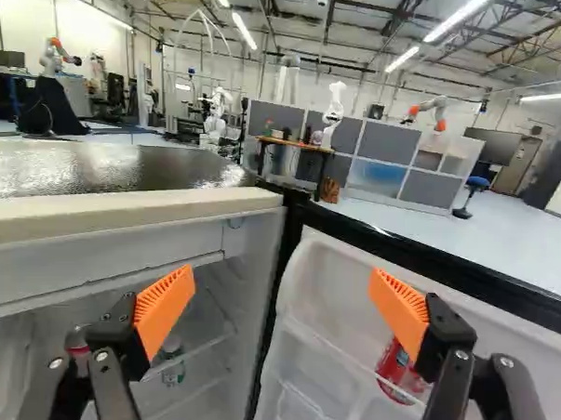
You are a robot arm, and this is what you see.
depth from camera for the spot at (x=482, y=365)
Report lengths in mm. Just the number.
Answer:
96
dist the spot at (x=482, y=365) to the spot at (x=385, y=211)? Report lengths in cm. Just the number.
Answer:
351.1
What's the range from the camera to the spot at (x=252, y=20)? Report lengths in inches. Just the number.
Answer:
266.7
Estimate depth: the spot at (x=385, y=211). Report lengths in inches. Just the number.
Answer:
129.1
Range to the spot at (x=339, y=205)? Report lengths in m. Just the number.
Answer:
3.181
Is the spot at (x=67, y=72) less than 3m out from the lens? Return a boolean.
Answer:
False
